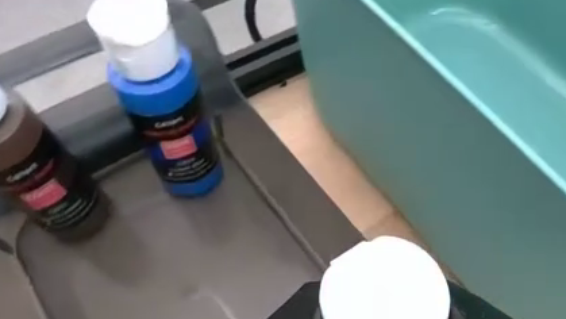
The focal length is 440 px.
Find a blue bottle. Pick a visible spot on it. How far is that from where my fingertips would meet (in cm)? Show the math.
Where the fingertips would meet: at (373, 296), depth ≈ 11.0 cm
Blue bottle: at (150, 68), depth ≈ 16.8 cm
Forward = object depth − fingertip depth = 16.8 − 11.0 = 5.8 cm
Right of the fingertips ≈ -8.1 cm
Down from the fingertips ≈ -7.7 cm
Distance = √(forward² + right² + down²) = √(5.8² + (-8.1)² + (-7.7)²) = 12.6 cm
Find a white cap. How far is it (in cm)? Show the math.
Position in the image: (127, 16)
Opposite edges: (104, 48), (170, 16)
Apparent size = √((170 − 104)² + (48 − 16)²) = 73 px
True size ≈ 2.7 cm
Depth = focal length × true size ÷ apparent size = 440 × 2.7 ÷ 73 = 16.3 cm
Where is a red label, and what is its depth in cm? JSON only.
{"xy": [39, 199], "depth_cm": 19.2}
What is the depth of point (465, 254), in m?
0.191
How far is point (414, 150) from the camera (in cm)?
17.4
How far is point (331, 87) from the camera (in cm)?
21.4
